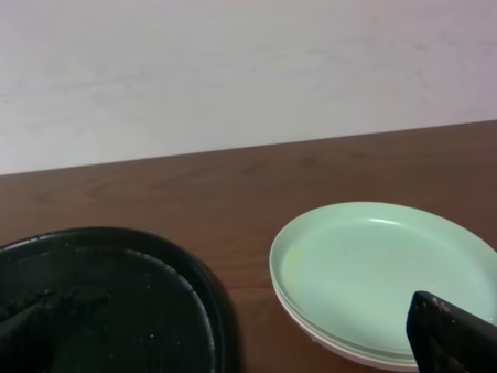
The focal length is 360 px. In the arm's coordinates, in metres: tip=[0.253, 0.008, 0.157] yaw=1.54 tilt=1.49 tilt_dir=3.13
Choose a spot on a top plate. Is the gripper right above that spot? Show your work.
Top plate: at (389, 270)
Spot straight below the gripper: below the image
Offset right in the image ≈ 0.130 m
Offset up in the image ≈ 0.186 m
Image right, in the arm's axes = (cos(yaw), sin(yaw)) = (cos(1.54), sin(1.54)) = (0.031, 1.000)
Image up, in the arm's axes = (-sin(yaw), cos(yaw)) = (-1.000, 0.031)
Move = offset right × image right + offset up × image up = 0.130 × (0.031, 1.000) + 0.186 × (-1.000, 0.031) = (-0.182, 0.136) m
New position = tip + move = (0.253, 0.008) + (-0.182, 0.136) = (0.071, 0.144) m
Distance to move = √((-0.182)² + 0.136²) = 0.227 m
Lined up (within 0.02 m)? 0.227 ≥ 0.02, so no
